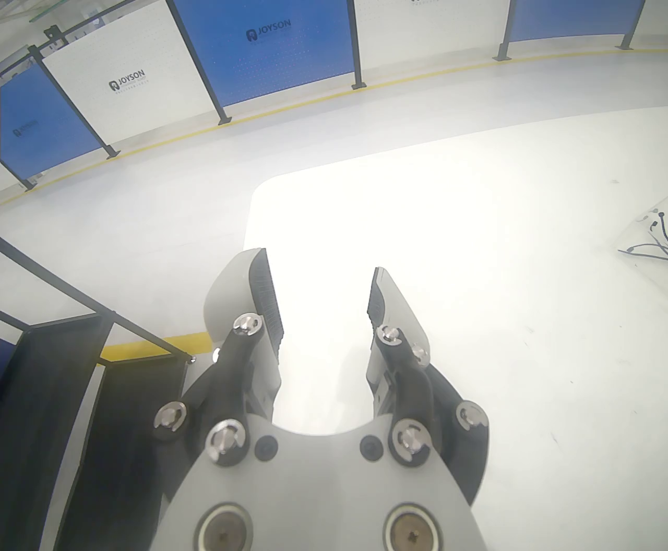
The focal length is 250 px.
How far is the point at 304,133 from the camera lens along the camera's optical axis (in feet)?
7.028

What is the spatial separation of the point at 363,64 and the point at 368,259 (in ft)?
9.812

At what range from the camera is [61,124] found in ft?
8.348

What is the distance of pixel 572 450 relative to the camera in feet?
0.542

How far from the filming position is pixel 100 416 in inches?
37.39

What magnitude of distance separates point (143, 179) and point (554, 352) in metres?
2.975

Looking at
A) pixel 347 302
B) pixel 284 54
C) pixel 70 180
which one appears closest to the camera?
pixel 347 302

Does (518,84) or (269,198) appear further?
(518,84)

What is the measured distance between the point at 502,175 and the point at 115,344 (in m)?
1.708

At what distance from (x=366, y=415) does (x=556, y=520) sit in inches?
5.73

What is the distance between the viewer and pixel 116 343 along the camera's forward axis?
1259 mm

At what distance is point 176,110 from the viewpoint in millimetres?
2594

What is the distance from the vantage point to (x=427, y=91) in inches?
85.48

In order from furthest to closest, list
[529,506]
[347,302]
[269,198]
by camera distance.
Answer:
[269,198] > [347,302] > [529,506]

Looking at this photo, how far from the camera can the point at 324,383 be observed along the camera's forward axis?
235 mm

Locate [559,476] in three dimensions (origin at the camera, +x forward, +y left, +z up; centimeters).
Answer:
(15.8, -16.7, -14.3)

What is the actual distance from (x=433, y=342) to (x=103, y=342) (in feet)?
2.873

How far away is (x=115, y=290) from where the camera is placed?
1.458m

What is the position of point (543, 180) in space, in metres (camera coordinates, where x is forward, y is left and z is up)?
(0.330, -0.305, 0.133)

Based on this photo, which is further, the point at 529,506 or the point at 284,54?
the point at 284,54

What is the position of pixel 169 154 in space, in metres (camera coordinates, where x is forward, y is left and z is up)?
(2.492, 1.596, 1.247)

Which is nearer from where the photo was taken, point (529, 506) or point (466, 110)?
point (529, 506)

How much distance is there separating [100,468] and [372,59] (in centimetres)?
350.4
